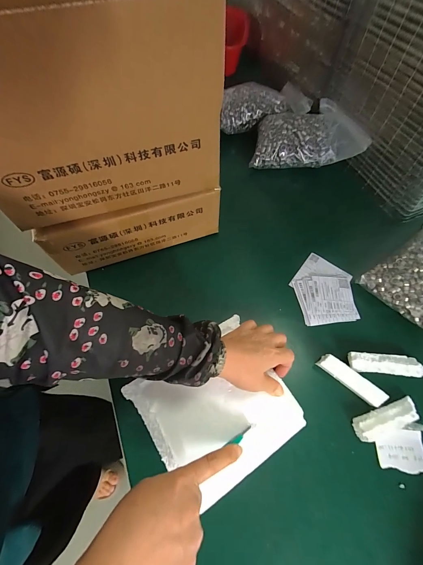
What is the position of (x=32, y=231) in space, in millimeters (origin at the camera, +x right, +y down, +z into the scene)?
(-228, -64, 334)

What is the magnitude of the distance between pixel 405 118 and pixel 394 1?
0.511ft

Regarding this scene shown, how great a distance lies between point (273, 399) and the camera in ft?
1.111

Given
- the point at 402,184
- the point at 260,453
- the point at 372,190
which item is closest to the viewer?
the point at 260,453

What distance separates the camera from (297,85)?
623 millimetres

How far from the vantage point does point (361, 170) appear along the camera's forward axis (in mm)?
533

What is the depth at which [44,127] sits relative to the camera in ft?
0.790

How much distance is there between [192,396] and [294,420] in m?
0.133

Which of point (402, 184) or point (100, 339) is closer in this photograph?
point (100, 339)

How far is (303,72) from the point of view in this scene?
59.9 centimetres

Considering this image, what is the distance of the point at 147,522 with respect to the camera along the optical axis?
20.0cm

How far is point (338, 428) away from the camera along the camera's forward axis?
0.348 metres

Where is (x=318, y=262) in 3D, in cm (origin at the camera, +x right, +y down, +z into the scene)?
(18.6, -3.4, 45.4)

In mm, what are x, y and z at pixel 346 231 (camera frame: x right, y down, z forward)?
(306, -115, 592)

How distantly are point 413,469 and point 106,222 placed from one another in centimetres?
49.8

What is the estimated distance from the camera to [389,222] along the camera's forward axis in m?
0.533

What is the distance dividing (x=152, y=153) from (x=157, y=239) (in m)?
0.159

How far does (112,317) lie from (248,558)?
1.041 feet

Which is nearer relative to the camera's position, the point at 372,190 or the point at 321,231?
the point at 372,190

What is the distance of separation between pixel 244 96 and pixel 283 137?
13.5 cm

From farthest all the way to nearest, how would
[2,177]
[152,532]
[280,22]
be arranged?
[280,22]
[2,177]
[152,532]

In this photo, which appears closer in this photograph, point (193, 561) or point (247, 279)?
point (193, 561)

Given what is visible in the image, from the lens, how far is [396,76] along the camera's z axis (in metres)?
0.416
